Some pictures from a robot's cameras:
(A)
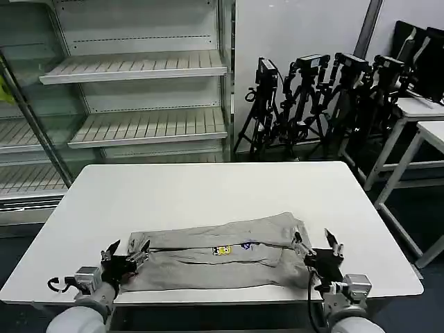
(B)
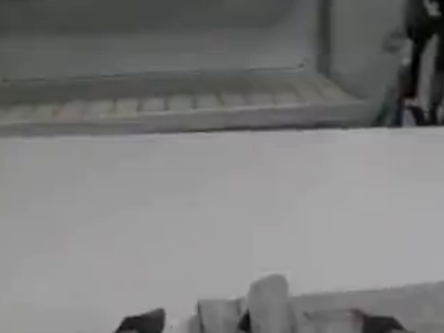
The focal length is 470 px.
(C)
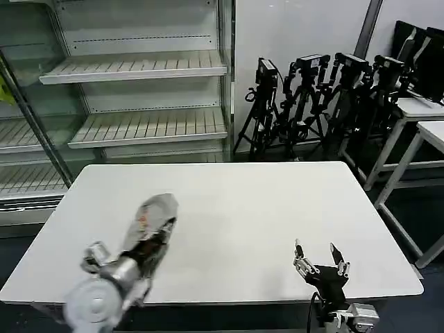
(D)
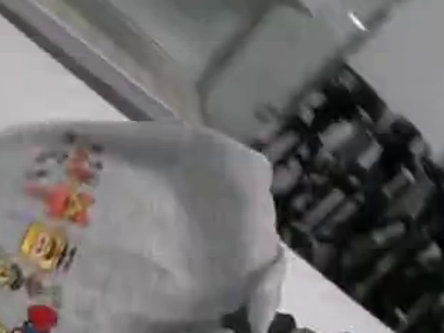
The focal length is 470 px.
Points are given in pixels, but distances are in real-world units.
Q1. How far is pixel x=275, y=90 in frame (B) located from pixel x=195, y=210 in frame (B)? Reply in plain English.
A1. The vector from pixel x=275, y=90 in frame (B) to pixel x=195, y=210 in frame (B) has a length of 770 millimeters.

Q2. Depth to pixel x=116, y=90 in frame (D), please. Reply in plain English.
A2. The picture puts pixel x=116, y=90 in frame (D) at a depth of 915 millimeters.

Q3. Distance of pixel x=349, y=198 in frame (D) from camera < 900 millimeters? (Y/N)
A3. N.

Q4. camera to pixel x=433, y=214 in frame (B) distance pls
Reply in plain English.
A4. From where the picture was taken, pixel x=433, y=214 in frame (B) is about 405 millimeters away.

